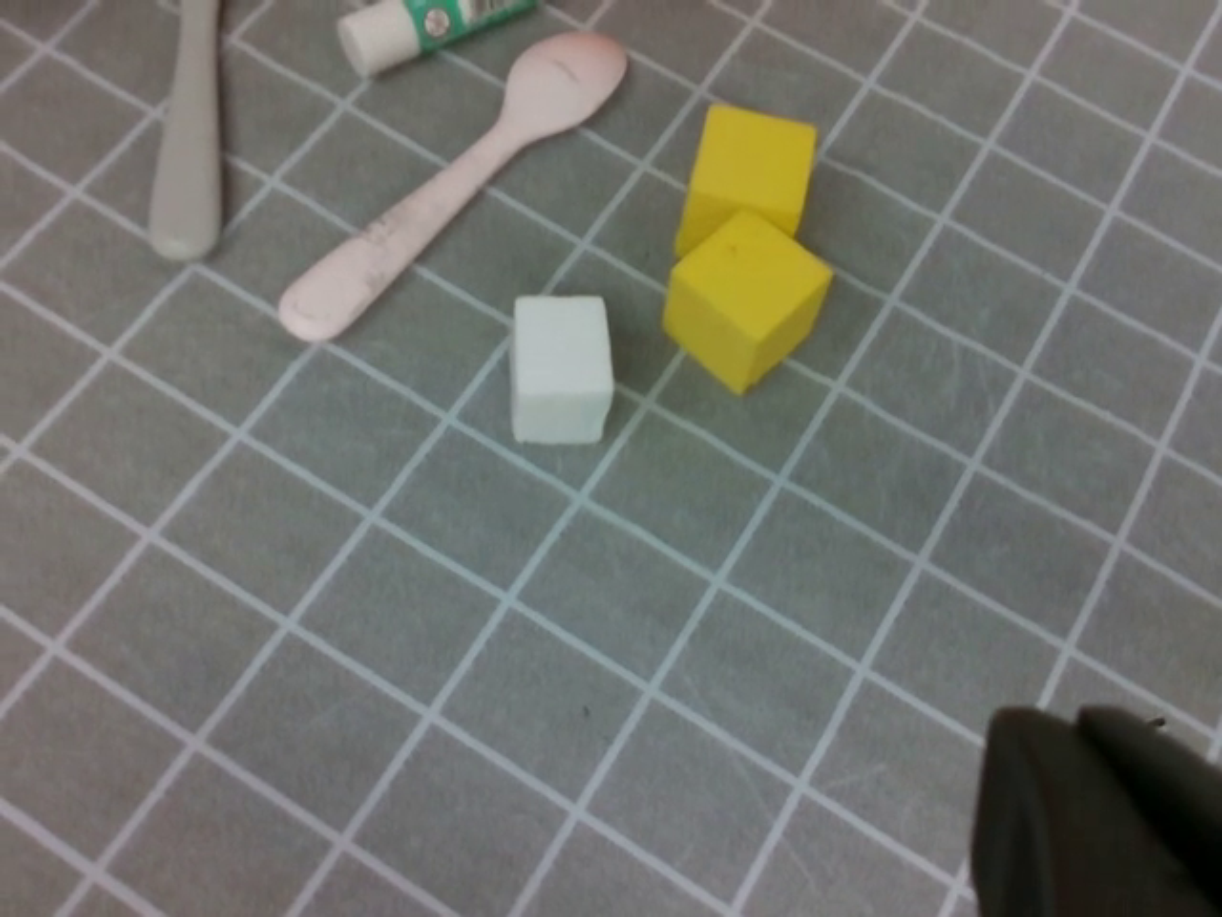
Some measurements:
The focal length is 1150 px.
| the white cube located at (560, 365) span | 0.046 meters |
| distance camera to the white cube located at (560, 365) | 0.332 meters |
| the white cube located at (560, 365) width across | 0.029 meters |
